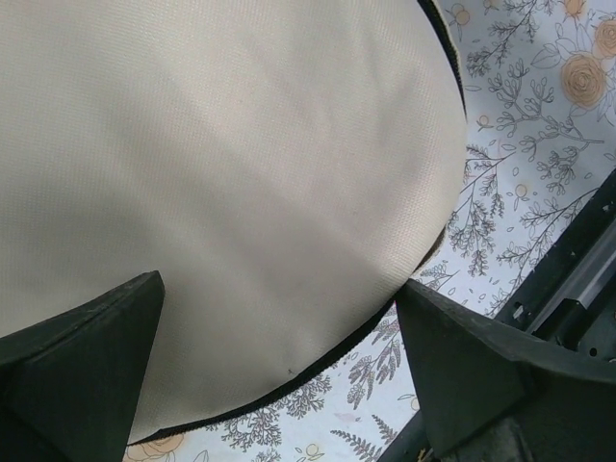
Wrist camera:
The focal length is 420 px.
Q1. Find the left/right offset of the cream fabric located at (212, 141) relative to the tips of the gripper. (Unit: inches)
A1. Left: 0.9 in.

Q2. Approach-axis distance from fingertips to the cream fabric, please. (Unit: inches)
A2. Around 1.7 in.

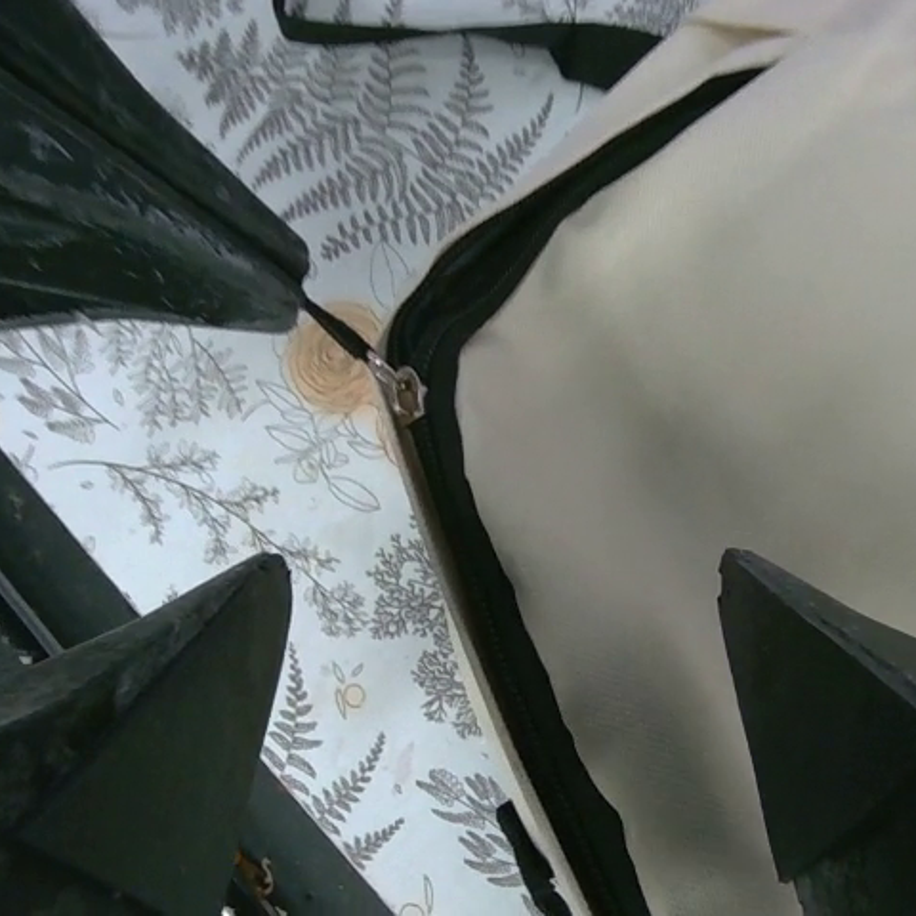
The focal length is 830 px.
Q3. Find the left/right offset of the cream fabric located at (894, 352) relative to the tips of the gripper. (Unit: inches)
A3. Right: 3.1 in.

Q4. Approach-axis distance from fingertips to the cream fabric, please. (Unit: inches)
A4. Around 1.7 in.

